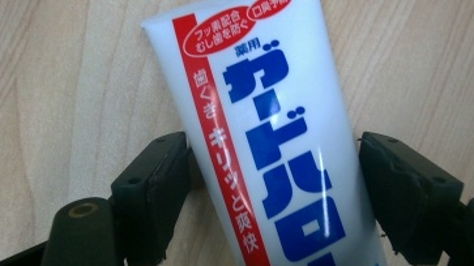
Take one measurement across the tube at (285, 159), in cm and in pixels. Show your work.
Real span ≈ 4.4 cm
Edges: (205, 180), (354, 142)
Apparent span = √((354 − 205)² + (180 − 142)²) = 154 px
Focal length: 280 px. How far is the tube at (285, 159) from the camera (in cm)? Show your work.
Depth = focal length × real span ÷ apparent span = 280 × 4.4 ÷ 154 = 8.0 cm
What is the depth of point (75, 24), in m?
0.103
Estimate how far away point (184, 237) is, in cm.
10.6
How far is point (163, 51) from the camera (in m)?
0.092
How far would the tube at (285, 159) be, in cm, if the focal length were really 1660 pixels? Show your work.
Depth = focal length × real span ÷ apparent span = 1660 × 4.4 ÷ 154 = 47.4 cm
